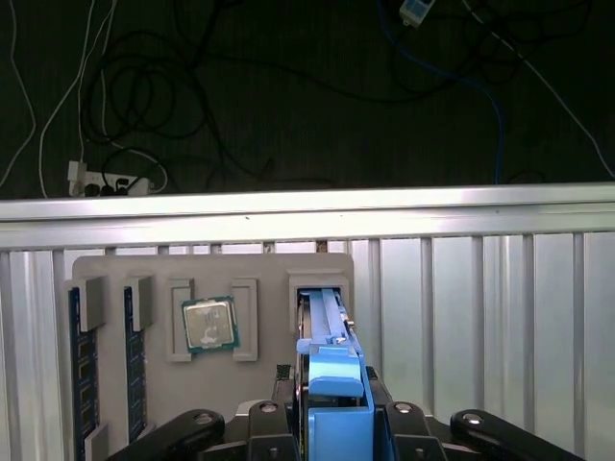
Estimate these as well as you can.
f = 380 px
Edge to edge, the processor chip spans 0.04 m.
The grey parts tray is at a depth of 0.28 m.
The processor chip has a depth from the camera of 0.27 m.
